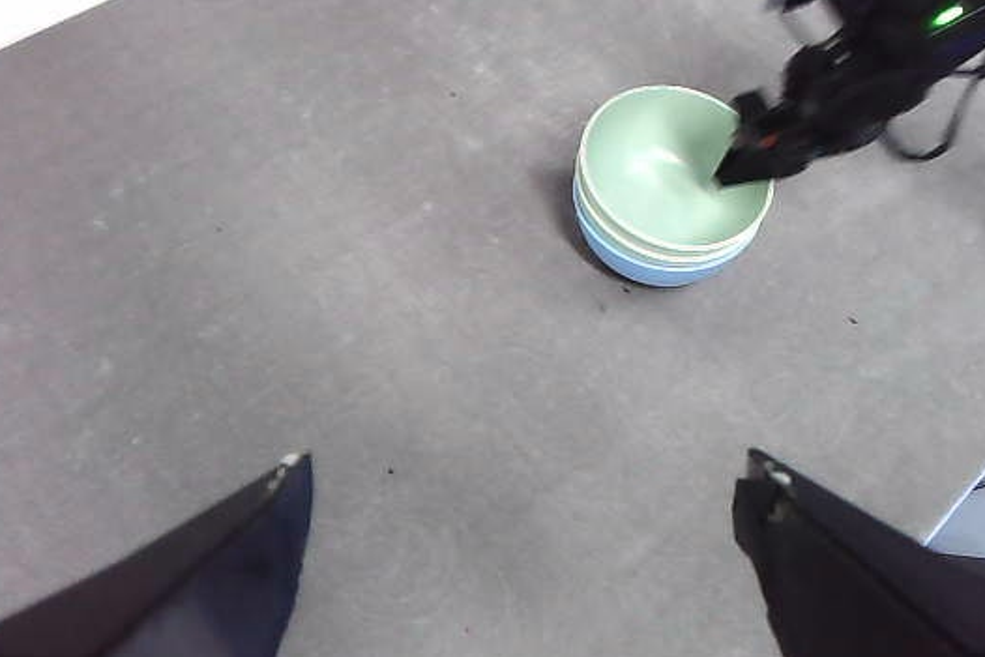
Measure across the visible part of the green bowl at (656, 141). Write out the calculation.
Actual span: about 14.2 cm
Edge pixels: (626, 92), (712, 250)
Span in the image = sqrt((712 - 626)^2 + (250 - 92)^2) = 180 px
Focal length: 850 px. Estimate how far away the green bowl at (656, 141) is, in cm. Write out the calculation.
Depth = focal length * actual span / span in the image = 850 * 14.2 / 180 = 67.1 cm
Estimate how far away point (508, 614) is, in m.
0.510
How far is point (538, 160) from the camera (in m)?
0.708
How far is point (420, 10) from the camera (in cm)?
80.2
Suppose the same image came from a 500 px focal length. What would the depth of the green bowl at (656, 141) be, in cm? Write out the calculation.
Depth = focal length * actual span / span in the image = 500 * 14.2 / 180 = 39.4 cm
